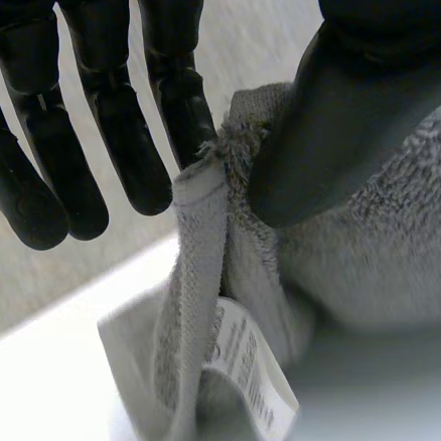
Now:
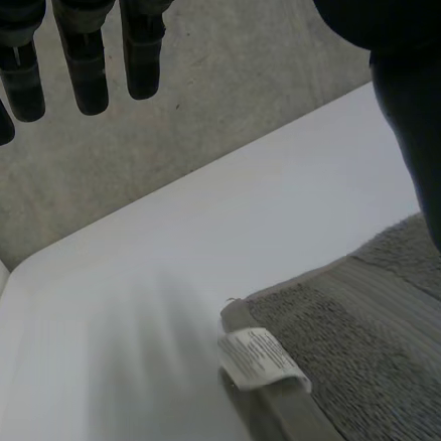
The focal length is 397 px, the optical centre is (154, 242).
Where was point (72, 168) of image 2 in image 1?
out of view
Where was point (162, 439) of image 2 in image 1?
out of view
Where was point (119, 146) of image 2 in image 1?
[19, 259]
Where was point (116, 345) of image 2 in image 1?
out of view
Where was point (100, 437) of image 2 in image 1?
out of view
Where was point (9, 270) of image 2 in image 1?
out of view
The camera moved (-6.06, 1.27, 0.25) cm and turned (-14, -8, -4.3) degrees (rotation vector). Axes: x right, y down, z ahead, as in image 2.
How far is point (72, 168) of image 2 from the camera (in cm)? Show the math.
In image 1: out of view, so can't triangulate
Depth by eye ≈ 59.6 cm
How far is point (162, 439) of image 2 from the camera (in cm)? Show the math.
In image 1: out of view, so can't triangulate
Depth by eye ≈ 23.7 cm
